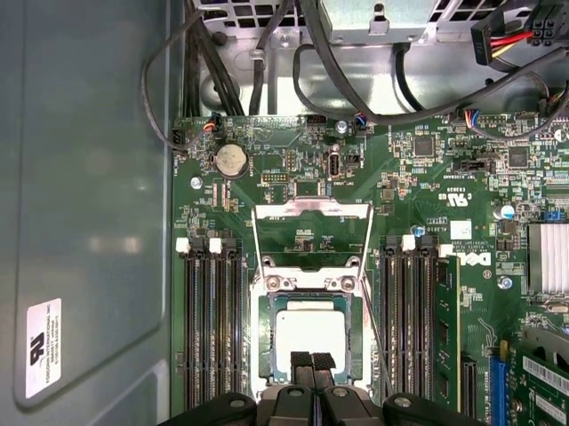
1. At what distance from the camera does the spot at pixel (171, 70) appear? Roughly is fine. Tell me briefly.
In this image, the depth of the spot at pixel (171, 70) is roughly 23 centimetres.
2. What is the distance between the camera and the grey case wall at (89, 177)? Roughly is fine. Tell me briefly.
The distance between the lens and the grey case wall at (89, 177) is 15 centimetres.
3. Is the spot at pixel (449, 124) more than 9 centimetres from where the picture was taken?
yes
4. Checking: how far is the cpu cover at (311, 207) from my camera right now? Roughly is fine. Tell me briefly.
Along the camera's viewing axis, the cpu cover at (311, 207) is 22 centimetres out.
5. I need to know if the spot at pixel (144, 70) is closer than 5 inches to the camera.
no
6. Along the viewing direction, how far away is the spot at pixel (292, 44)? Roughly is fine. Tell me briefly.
The spot at pixel (292, 44) sits 24 centimetres from the camera.
